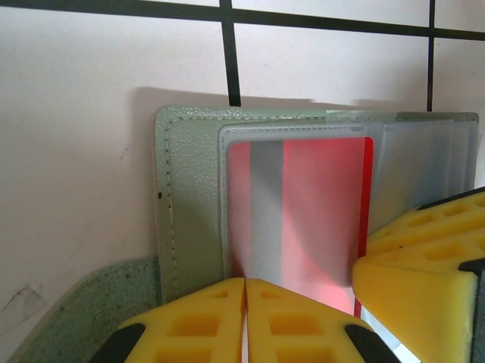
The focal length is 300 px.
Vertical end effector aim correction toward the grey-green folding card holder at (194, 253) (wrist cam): Up.
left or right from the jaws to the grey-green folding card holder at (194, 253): Left.
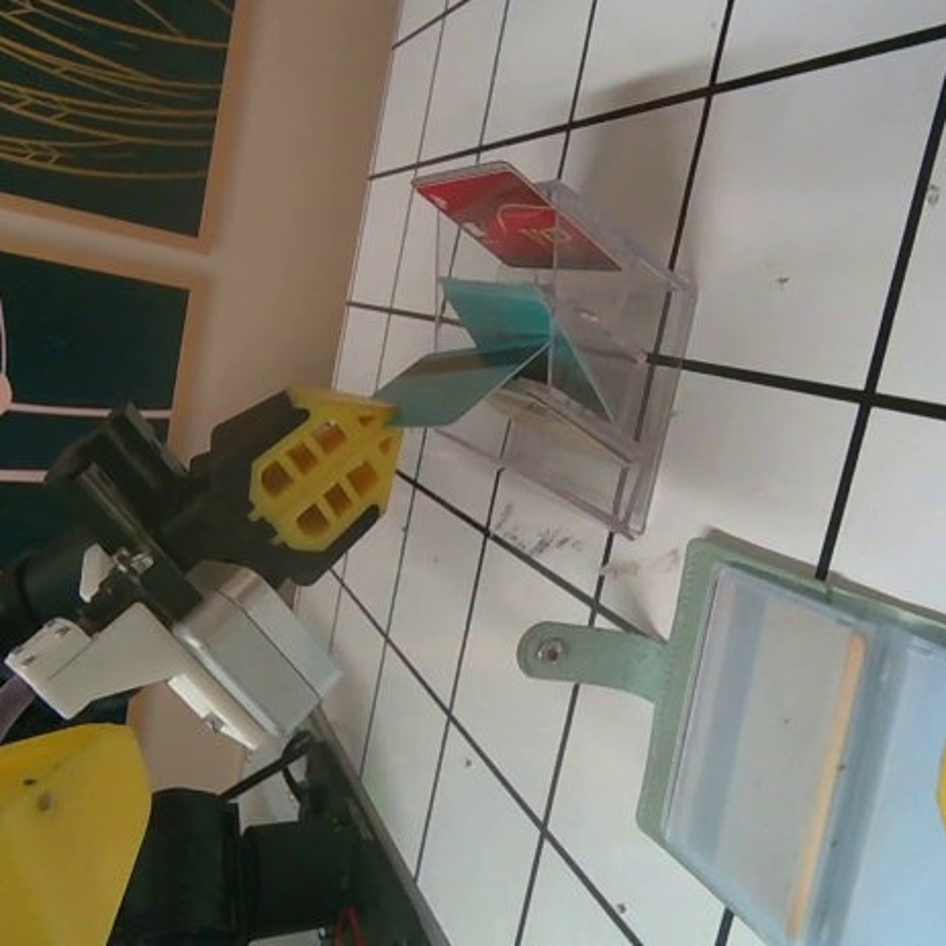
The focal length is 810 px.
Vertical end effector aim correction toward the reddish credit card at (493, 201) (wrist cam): Up.
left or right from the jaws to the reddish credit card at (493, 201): Left.
